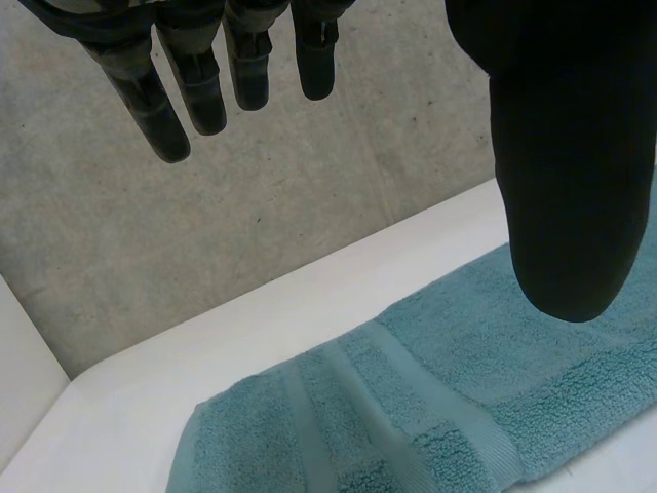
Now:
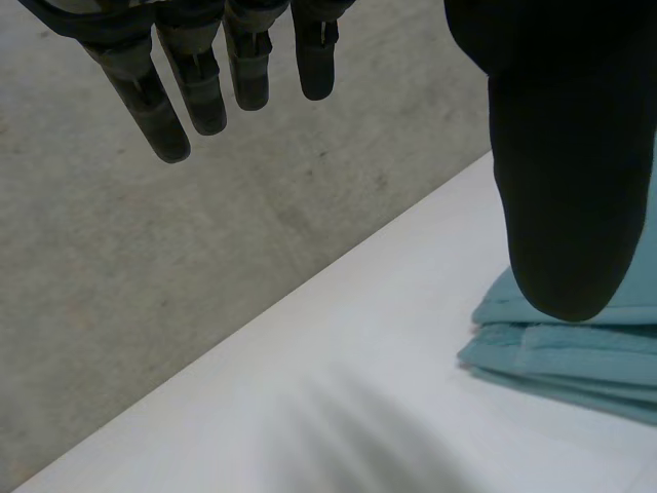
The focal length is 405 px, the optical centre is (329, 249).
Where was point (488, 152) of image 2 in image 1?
hidden
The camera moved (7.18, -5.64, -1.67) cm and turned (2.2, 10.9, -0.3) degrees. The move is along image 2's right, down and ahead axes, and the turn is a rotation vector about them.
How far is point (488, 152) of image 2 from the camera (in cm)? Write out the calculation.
In image 1: hidden, so can't triangulate
Estimated depth ≈ 83.0 cm
